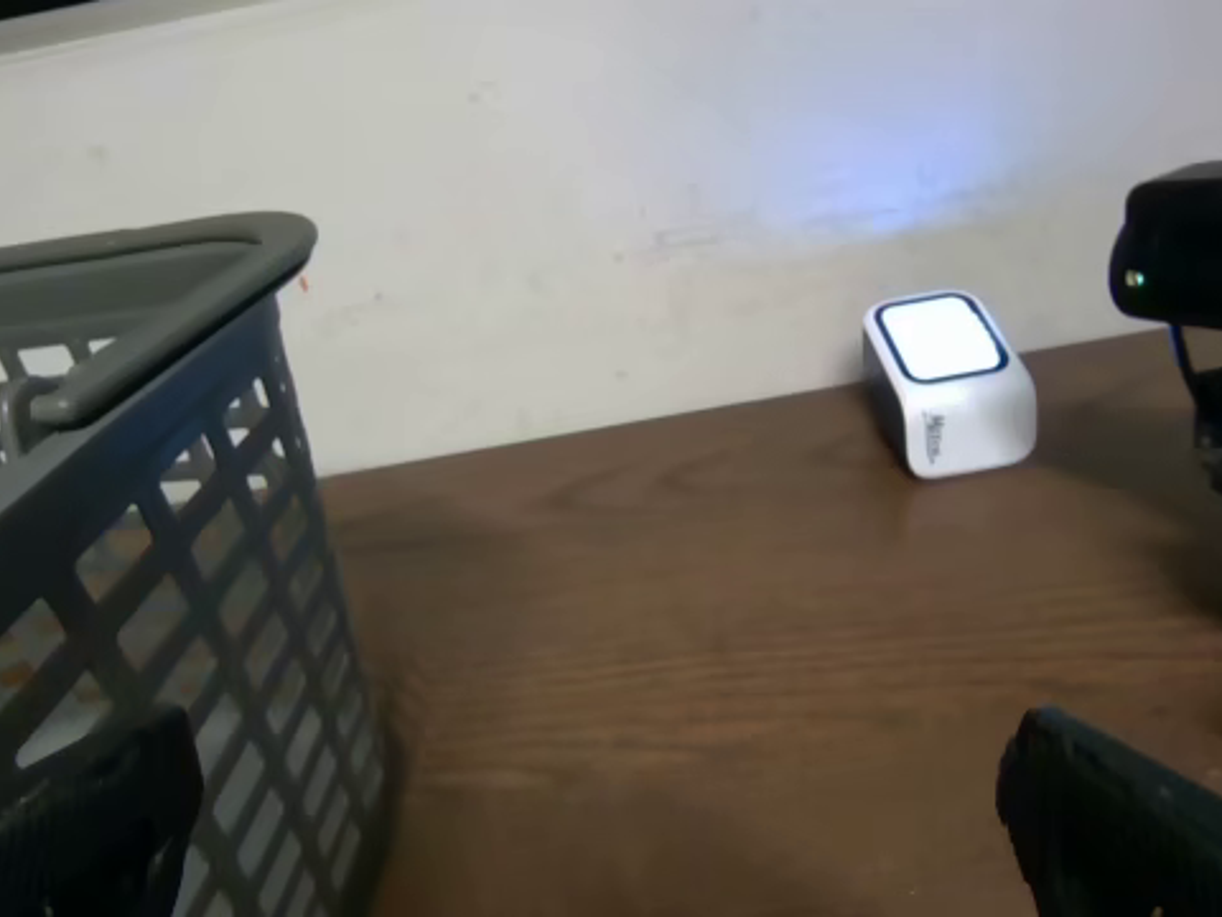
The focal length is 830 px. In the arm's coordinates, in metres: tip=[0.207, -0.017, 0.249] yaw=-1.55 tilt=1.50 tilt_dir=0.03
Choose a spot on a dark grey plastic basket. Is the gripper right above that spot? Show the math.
Dark grey plastic basket: pixel (54, 559)
Spot straight below the gripper: below the picture
Gap right in the picture: about -0.121 m
Gap up in the picture: about 0.079 m
Picture right, in the arm's axes = (cos(yaw), sin(yaw)) = (cos(-1.55), sin(-1.55)) = (0.021, -1.000)
Picture up, in the arm's axes = (-sin(yaw), cos(yaw)) = (1.000, 0.021)
Move = gap right * picture right + gap up * picture up = -0.121 * (0.021, -1.000) + 0.079 * (1.000, 0.021) = (0.076, 0.123) m
New position = tip + move = (0.207, -0.017) + (0.076, 0.123) = (0.283, 0.106) m
Length of the move = sqrt(0.076^2 + 0.123^2) = 0.145 m
Lined up (within 0.02 m)? 0.145 >= 0.02, so no
